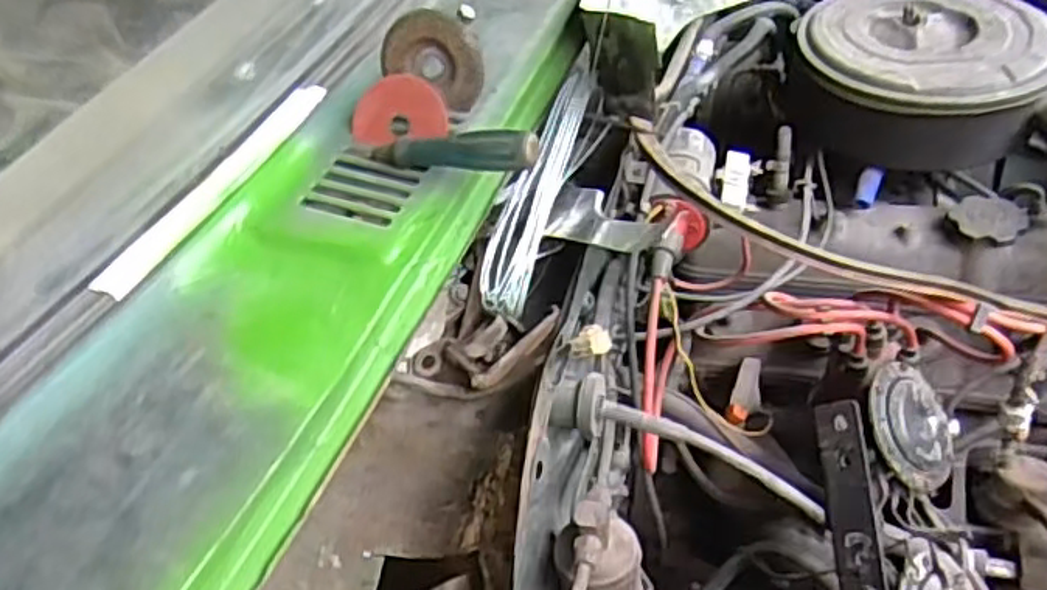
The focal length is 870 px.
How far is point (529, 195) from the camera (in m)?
0.643
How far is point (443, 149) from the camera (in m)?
0.591
